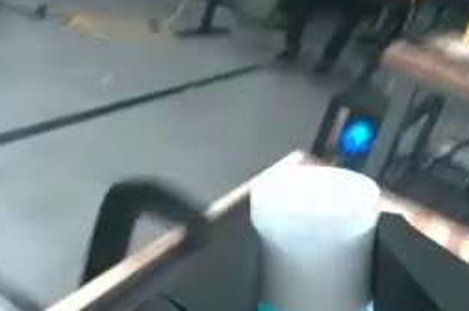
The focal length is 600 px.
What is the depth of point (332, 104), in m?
2.39
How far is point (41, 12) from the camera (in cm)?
386.6
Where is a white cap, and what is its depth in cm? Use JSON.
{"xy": [314, 202], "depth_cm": 9.7}
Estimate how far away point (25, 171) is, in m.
2.12
